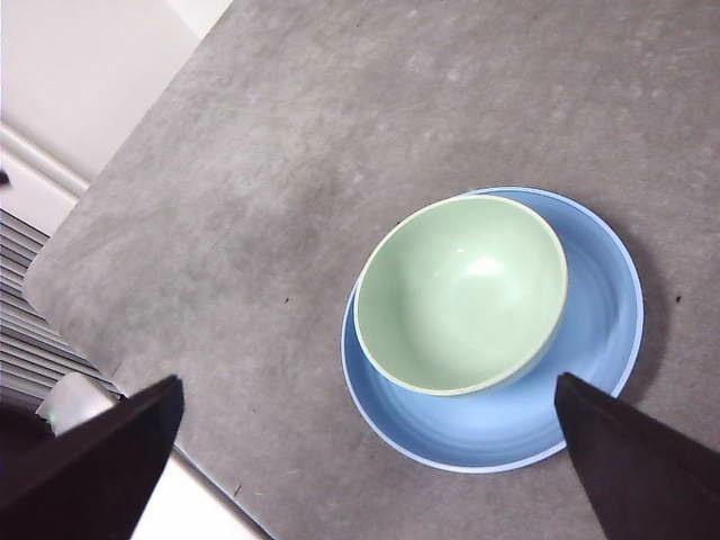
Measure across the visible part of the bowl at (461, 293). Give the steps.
Physical span ≈ 13.3 cm
Opposite edges: (357, 295), (566, 295)
Apparent span = 566 - 357 = 209 px
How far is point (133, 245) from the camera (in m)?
0.619
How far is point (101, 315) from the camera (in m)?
0.579
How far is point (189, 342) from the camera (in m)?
0.487
